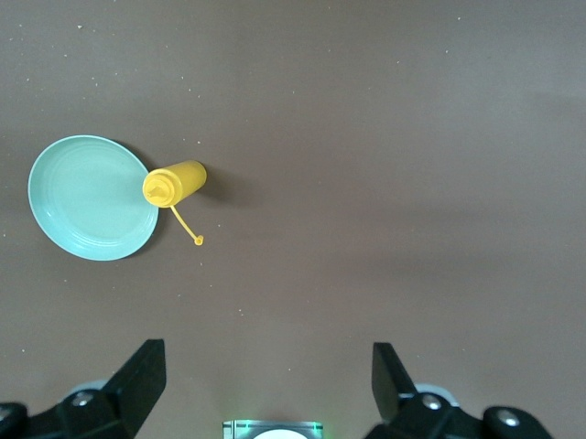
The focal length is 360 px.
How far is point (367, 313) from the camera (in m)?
0.629
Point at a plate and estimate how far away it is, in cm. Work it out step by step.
Pixel: (87, 197)
Edges: (74, 137), (108, 260)
Size in the image = √((108 - 74)² + (260 - 137)²) = 128 px
True size ≈ 19.7 cm
Depth = focal length · true size / size in the image = 360 · 19.7 / 128 = 55.4 cm
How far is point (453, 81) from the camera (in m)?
0.529
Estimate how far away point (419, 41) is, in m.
0.515
